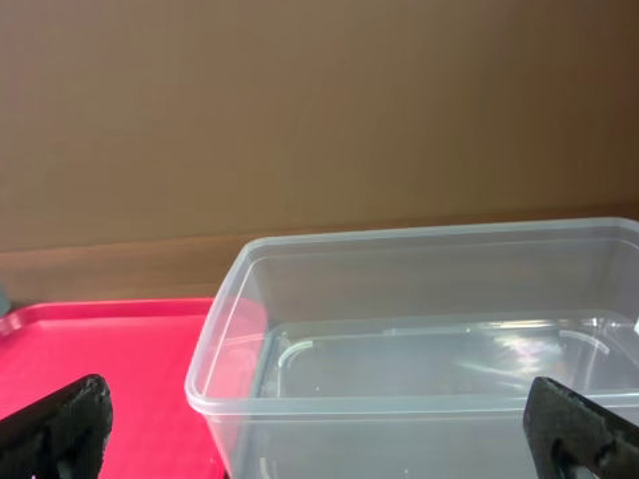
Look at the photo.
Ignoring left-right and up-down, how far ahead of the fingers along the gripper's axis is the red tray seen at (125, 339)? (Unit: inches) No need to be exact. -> 11
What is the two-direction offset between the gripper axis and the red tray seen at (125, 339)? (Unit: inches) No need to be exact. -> left: 7, down: 8
